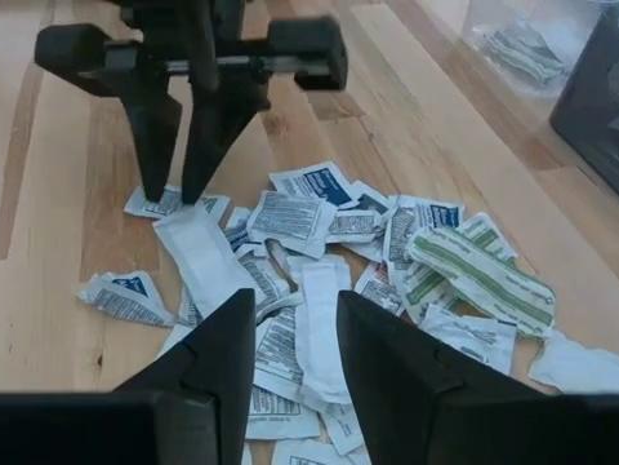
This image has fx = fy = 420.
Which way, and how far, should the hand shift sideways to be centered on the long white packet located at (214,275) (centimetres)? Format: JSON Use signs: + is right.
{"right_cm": -3.4}
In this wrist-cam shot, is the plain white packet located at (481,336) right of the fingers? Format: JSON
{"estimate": true}
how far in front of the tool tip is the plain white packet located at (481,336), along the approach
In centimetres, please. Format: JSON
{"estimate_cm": 8.4}
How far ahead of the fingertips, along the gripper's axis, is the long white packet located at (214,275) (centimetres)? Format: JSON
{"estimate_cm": 11.3}
